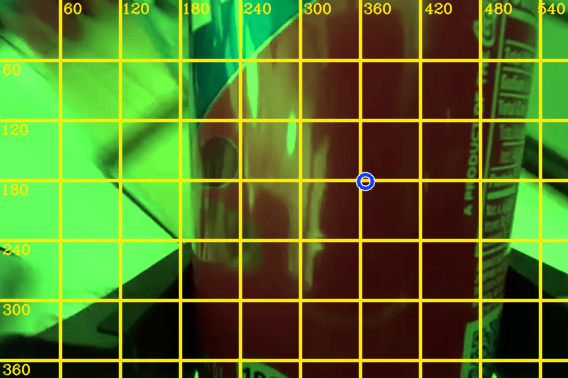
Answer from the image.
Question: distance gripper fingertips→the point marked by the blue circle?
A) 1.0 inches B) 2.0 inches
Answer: B

